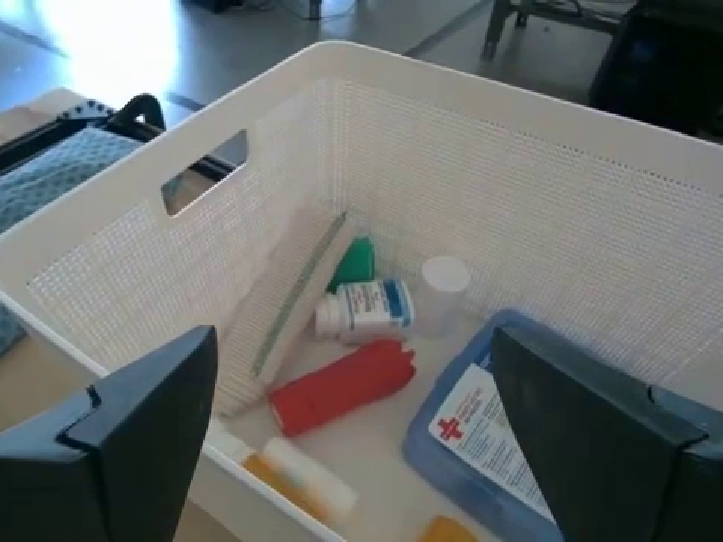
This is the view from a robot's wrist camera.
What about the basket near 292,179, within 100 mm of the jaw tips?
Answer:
no
